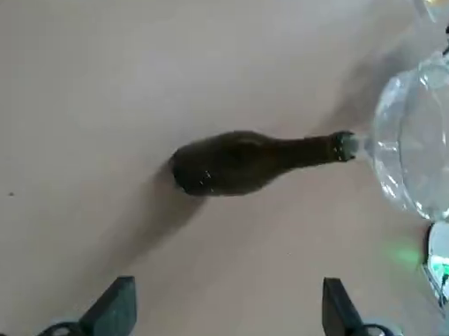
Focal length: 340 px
[INFO] the dark bottle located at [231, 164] depth along approach from the jaw tips: 26.0 cm.
[INFO] Image up/down needed from the gripper axis for the dark bottle: Up.
